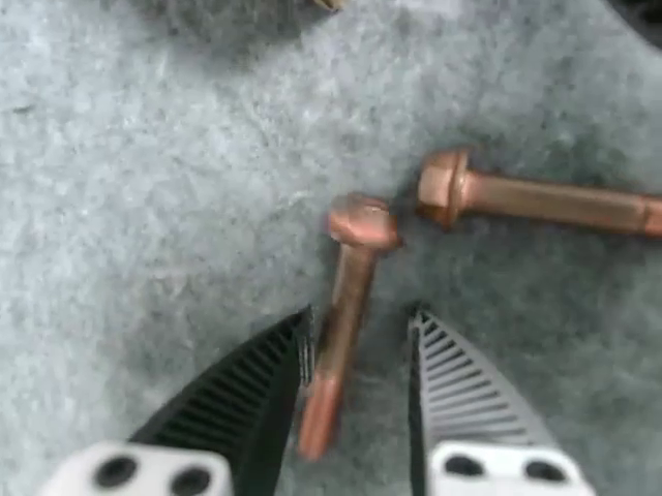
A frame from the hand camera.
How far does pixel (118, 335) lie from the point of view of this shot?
Roughly 144 millimeters from the viewpoint.

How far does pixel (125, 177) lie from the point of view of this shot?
Roughly 136 millimeters from the viewpoint.

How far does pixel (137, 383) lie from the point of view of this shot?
Roughly 145 millimeters from the viewpoint.

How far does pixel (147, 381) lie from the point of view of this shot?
Roughly 144 millimeters from the viewpoint.

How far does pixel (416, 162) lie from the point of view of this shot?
Roughly 116 millimeters from the viewpoint.

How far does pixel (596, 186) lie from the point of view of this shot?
Roughly 106 millimeters from the viewpoint.

